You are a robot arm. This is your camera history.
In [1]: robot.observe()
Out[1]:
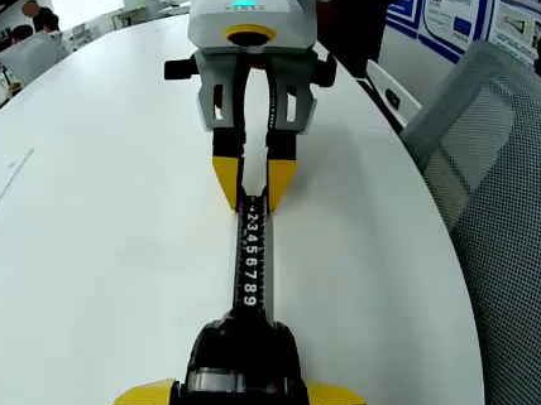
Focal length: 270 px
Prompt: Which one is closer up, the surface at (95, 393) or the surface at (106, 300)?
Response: surface at (95, 393)

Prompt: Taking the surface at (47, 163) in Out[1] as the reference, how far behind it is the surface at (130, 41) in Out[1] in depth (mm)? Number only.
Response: 543

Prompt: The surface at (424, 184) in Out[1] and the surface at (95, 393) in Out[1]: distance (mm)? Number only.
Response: 360

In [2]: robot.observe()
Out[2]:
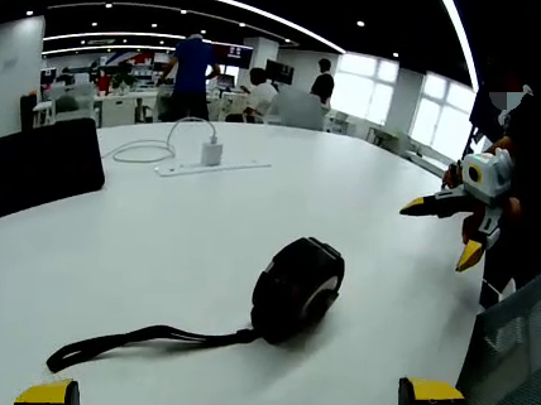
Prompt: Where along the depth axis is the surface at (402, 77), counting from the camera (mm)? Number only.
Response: 4959

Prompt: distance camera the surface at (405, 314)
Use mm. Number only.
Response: 284

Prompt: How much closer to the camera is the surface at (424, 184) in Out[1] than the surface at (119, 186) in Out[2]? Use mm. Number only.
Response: 171

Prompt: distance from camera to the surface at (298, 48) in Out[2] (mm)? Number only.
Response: 6784

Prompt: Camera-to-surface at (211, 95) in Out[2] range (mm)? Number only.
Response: 3763

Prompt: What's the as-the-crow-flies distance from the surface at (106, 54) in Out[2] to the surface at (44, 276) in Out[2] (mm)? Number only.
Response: 7166

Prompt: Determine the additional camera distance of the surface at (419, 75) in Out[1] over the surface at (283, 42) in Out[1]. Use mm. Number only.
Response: 338

